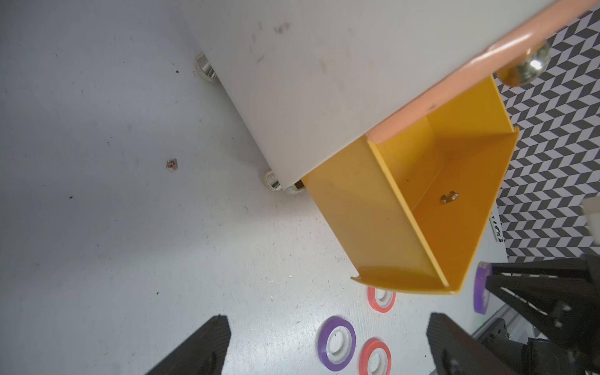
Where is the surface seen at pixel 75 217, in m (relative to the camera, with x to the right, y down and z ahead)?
(-0.185, 0.013, 0.161)

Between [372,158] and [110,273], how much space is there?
0.701 feet

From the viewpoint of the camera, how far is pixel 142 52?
7.94 inches

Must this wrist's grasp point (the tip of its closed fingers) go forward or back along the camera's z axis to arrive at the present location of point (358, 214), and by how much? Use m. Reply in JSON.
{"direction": "forward", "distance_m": 0.032}

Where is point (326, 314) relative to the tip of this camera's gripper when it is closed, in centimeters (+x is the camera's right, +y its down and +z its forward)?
(1.2, 8.5, 16.9)

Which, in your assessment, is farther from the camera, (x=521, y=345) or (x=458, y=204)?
(x=521, y=345)

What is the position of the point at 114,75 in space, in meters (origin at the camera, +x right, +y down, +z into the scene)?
(-0.180, -0.104, 0.187)

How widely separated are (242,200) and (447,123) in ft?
0.861

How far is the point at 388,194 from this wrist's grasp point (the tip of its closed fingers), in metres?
0.064

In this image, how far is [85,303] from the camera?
0.512 feet

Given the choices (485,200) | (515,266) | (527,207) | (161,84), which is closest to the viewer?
(485,200)

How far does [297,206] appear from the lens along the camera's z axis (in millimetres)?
266

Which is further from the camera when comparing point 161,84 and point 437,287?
point 161,84

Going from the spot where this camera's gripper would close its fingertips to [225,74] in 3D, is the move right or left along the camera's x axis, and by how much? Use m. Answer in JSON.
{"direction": "left", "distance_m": 0.062}

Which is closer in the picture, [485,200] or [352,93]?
[352,93]

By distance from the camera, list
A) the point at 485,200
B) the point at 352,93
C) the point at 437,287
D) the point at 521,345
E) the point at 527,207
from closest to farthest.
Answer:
the point at 352,93
the point at 437,287
the point at 485,200
the point at 521,345
the point at 527,207

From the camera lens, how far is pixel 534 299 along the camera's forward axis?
0.704 ft

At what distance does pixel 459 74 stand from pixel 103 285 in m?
0.254

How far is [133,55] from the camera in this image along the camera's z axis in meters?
0.197

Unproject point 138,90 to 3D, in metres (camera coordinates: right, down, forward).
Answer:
(-0.165, -0.095, 0.195)

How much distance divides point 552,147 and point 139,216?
35.08 inches

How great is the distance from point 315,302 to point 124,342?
0.583ft

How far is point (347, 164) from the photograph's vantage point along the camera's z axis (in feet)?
0.371

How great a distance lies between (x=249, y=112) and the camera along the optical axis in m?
0.141

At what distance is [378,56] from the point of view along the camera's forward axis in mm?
80

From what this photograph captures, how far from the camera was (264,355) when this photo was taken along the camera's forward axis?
21.7 cm

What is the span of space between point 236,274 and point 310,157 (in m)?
0.156
